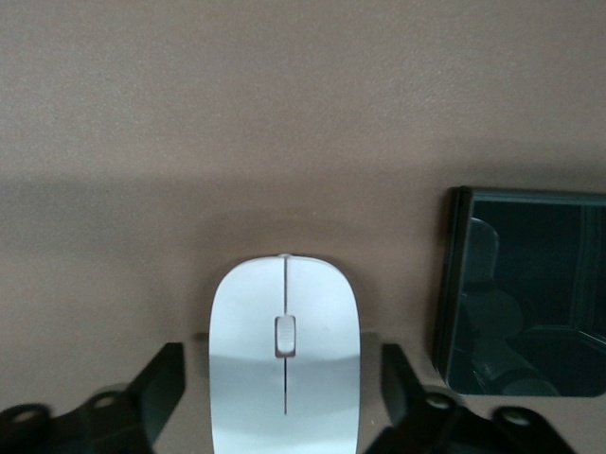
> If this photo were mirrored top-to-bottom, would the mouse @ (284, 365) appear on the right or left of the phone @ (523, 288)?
Left.
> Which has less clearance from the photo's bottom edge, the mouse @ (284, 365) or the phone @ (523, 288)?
The mouse.
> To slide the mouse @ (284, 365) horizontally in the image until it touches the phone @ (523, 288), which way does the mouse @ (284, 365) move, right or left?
Right.
